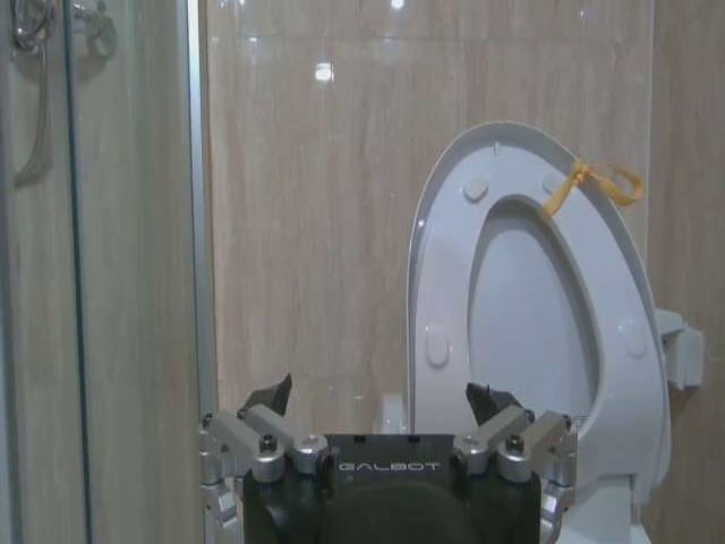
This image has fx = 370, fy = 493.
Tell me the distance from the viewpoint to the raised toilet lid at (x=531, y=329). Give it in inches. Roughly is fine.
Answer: 24 in
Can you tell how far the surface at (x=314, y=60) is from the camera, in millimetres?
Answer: 852 mm
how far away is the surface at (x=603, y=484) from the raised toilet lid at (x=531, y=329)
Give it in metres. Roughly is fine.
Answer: 0.20 m
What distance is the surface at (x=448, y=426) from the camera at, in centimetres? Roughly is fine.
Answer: 52 cm
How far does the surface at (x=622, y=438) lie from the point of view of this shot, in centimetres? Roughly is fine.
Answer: 54 cm
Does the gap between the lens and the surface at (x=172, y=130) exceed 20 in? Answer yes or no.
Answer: yes
